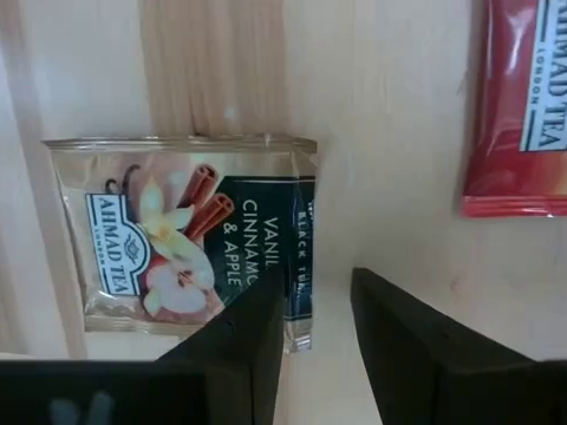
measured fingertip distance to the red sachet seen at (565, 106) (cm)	7.2
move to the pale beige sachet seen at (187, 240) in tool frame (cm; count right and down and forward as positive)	(-3.8, -1.0, +0.5)
